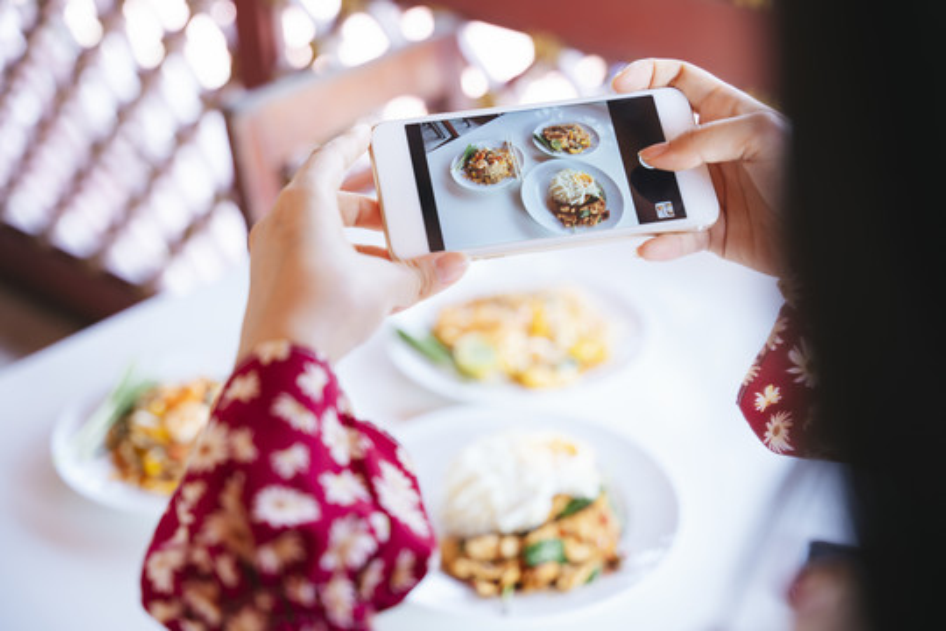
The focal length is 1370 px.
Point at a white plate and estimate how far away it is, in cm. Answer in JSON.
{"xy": [624, 484], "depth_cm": 108.2}
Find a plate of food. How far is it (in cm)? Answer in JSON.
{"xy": [536, 512], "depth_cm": 102.4}
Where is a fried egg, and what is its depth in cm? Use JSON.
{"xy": [515, 481], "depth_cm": 103.9}
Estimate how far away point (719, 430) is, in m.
1.14
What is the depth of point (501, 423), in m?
1.13
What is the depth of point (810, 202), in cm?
56.8
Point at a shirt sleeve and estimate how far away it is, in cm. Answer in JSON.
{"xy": [783, 391], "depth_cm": 85.4}
